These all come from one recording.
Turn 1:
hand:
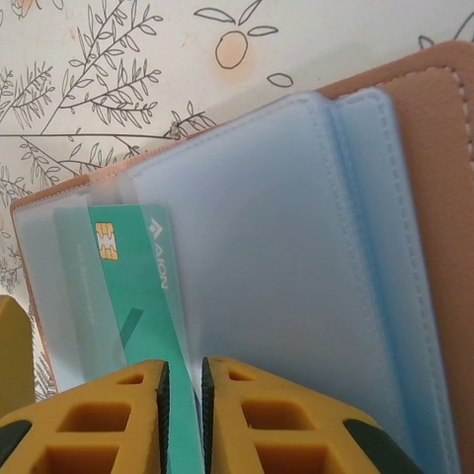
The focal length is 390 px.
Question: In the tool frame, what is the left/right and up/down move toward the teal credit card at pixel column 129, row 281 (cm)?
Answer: left: 1.6, then up: 1.0

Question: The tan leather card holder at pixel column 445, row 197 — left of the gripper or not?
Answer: no

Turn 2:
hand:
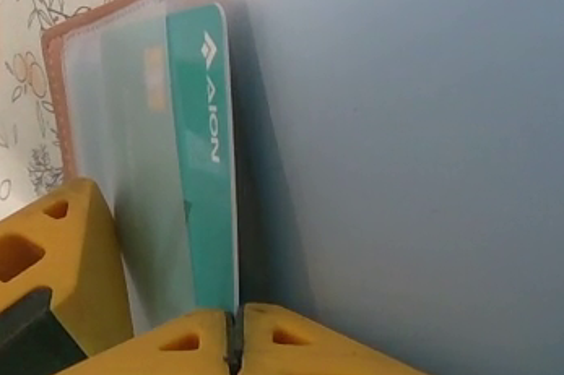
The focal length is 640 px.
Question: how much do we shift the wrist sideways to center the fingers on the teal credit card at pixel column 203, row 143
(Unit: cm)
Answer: left: 0.5

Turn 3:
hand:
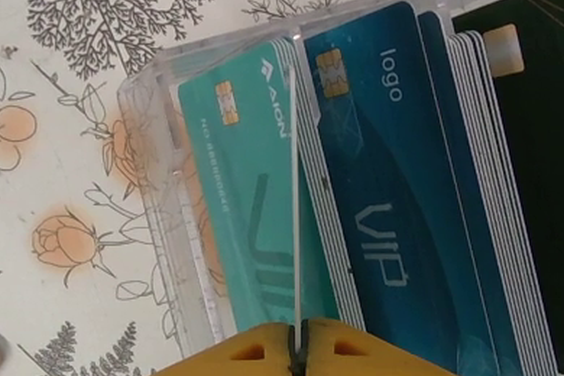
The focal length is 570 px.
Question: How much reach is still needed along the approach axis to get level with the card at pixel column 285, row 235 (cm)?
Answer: 4.3

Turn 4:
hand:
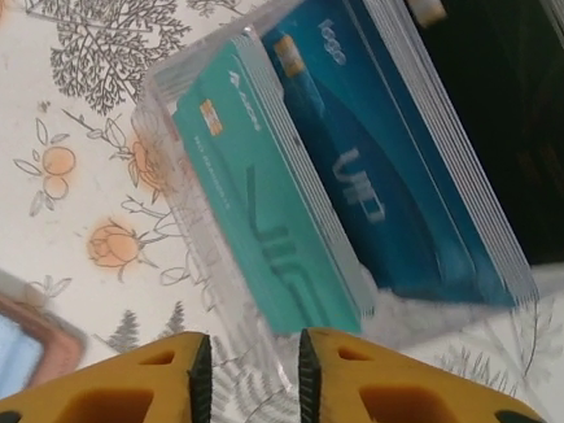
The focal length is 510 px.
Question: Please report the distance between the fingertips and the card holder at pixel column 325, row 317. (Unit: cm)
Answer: 6.3

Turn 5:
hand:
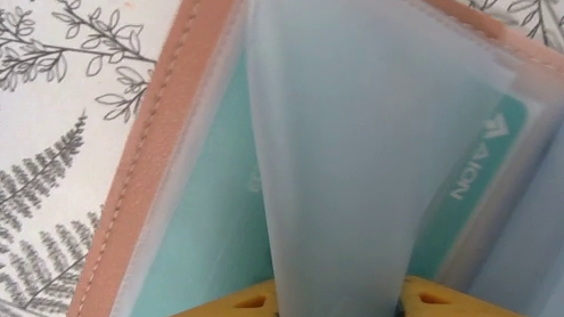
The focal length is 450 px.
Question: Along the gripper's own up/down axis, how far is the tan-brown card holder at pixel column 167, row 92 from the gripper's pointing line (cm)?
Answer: up: 3.8

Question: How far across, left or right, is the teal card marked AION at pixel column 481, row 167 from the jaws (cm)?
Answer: right: 2.8

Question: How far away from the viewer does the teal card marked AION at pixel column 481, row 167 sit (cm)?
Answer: 8.9

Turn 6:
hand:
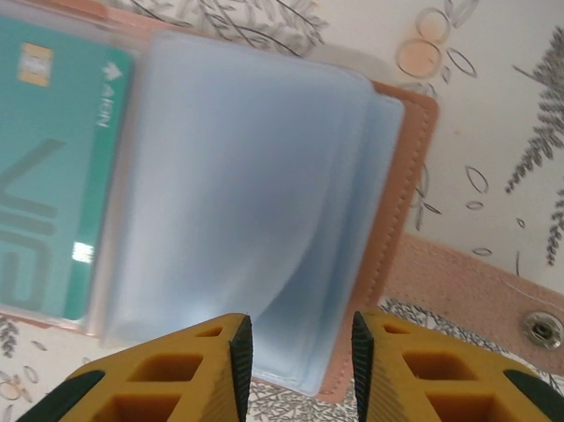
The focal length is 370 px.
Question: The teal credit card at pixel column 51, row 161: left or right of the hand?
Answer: left

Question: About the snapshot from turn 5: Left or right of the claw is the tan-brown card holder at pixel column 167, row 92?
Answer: left

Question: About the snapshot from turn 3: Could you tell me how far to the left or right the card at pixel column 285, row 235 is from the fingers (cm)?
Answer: left: 0.3

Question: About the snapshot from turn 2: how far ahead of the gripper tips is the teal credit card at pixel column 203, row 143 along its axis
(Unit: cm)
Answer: 1.9

